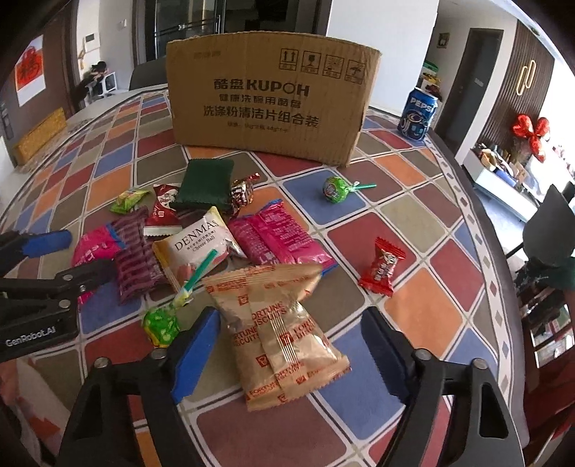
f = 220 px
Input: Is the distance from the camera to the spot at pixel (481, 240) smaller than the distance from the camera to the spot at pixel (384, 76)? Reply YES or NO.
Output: YES
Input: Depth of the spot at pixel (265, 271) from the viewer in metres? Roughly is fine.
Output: 0.12
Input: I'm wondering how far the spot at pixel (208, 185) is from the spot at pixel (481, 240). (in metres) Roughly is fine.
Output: 0.33
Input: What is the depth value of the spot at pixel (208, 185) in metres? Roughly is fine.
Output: 0.19
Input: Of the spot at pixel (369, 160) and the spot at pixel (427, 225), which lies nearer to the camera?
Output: spot at pixel (427, 225)
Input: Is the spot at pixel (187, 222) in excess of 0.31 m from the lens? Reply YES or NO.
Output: NO
